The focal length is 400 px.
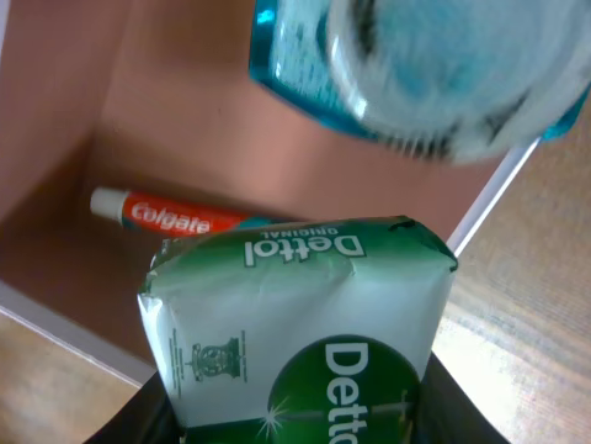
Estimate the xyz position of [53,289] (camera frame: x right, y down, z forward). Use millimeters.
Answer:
(-128, 35, 203)

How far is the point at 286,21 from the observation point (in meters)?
0.09

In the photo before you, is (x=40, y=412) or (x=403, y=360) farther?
(x=40, y=412)

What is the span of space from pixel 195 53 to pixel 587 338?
276mm

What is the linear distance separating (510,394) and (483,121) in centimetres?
23.0

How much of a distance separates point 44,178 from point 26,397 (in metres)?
0.22

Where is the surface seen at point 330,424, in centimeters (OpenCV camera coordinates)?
(0.6, 3.5, 7.0)

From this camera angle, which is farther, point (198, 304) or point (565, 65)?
point (565, 65)

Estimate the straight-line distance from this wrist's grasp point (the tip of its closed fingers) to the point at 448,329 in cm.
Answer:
18.4

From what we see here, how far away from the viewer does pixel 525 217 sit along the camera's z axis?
22.1cm

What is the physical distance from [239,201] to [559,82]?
18.1cm

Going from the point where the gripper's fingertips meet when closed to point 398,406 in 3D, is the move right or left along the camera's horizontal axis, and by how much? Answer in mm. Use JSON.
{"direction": "right", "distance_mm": 22}

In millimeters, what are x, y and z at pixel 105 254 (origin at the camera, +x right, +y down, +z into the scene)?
(-122, 21, 249)

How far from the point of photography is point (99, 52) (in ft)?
0.70

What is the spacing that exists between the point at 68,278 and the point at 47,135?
78 mm

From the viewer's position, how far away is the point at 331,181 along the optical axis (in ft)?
0.76

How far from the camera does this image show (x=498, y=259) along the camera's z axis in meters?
0.23

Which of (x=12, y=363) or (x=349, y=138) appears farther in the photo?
(x=12, y=363)

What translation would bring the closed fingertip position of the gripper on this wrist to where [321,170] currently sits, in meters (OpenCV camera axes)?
(0.020, -0.064, 0.136)

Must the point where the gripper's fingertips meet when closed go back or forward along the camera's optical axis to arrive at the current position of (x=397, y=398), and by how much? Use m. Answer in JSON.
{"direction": "back", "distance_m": 0.026}

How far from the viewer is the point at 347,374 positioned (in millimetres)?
68

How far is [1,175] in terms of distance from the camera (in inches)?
7.29

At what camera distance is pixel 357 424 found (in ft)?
0.23

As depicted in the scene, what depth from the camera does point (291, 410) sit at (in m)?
0.07

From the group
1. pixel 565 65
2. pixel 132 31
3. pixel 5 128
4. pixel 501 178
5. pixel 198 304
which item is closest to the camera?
pixel 198 304

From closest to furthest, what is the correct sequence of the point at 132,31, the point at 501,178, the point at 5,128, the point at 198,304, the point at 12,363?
the point at 198,304, the point at 501,178, the point at 5,128, the point at 132,31, the point at 12,363
